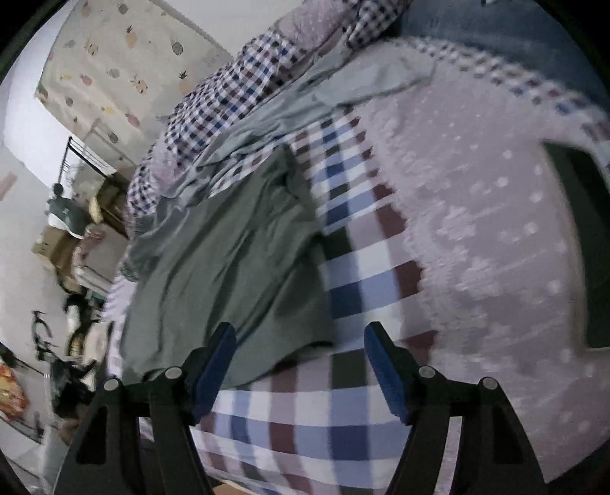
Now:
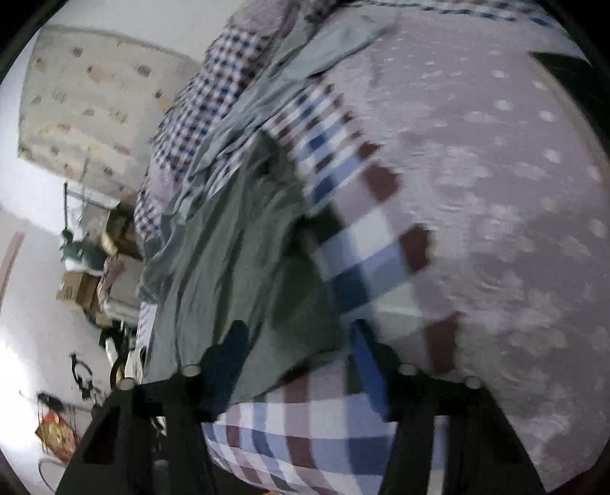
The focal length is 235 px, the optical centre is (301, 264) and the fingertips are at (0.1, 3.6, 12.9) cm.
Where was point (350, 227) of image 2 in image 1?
[358, 251]
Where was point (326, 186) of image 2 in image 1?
[341, 212]
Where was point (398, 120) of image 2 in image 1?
[412, 171]
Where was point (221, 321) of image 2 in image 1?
[217, 310]
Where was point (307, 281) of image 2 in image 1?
[313, 286]
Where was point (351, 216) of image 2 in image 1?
[361, 242]
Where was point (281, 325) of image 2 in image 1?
[284, 318]
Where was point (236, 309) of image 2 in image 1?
[237, 301]
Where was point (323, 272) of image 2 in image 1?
[326, 282]
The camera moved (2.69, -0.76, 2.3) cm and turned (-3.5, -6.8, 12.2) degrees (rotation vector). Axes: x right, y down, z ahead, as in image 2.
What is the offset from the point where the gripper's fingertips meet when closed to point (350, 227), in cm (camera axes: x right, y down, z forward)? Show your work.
Match in image 1: (358, 251)
Lens distortion: small
Corrected for the turn = (358, 251) rotated by (3.5, 6.8, -12.2) degrees = (383, 221)
Disparity in x = 383 - 350 = 33 px
Pixels from centre = 383 - 301 = 82 px
Depth = (focal length * move right - pixels from centre * move ahead) / disparity = (235 * 2.69 - 82 * 2.3) / 33 = (632.15 - 188.6) / 33 = 443.55 / 33 = 13.4 cm
Right of the camera = (x - centre x) * depth / focal length = (350 - 301) * 13.4 / 235 = 2.8 cm
Down from the camera = (y - centre y) * depth / focal length = (227 - 264) * 13.4 / 235 = -2.1 cm
From the fingertips = (right, down, depth) - fingertips = (2.8, -2.1, 13.4) - (0.1, 3.6, 12.9) = (2.7, -5.7, 0.5) cm
Would closing now pinch that exact spot? no
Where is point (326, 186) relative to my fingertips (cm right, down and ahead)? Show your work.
Match in image 1: (341, 212)
Lens distortion: small
Corrected for the turn = (341, 212) rotated by (3.5, 6.8, -12.2) degrees = (357, 185)
Disparity in x = 357 - 326 = 31 px
Pixels from centre = 357 - 301 = 56 px
Depth = (focal length * move right - pixels from centre * move ahead) / disparity = (235 * 2.69 - 56 * 2.3) / 31 = (632.15 - 128.8) / 31 = 503.35 / 31 = 16.2 cm
Right of the camera: about 1.9 cm
Down from the camera: about -5.6 cm
From the fingertips = (right, down, depth) - fingertips = (1.9, -5.6, 16.2) - (0.1, 3.6, 12.9) = (1.8, -9.2, 3.3) cm
Would closing now pinch that exact spot? no
